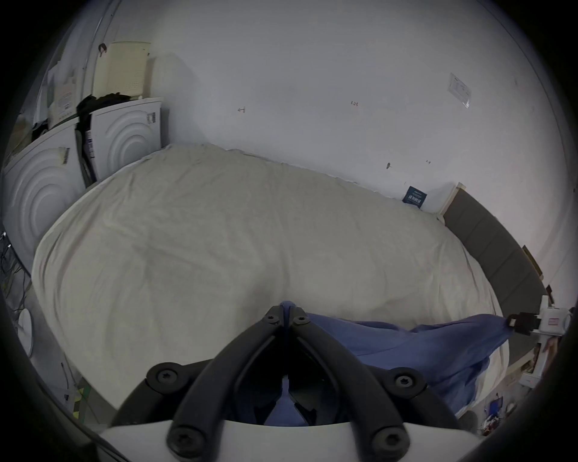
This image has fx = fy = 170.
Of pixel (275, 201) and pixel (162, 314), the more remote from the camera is pixel (275, 201).
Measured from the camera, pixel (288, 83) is 731 mm away.
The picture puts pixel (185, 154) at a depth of 734 mm.
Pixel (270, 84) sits 741 mm from the camera.
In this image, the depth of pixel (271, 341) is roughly 70 mm.
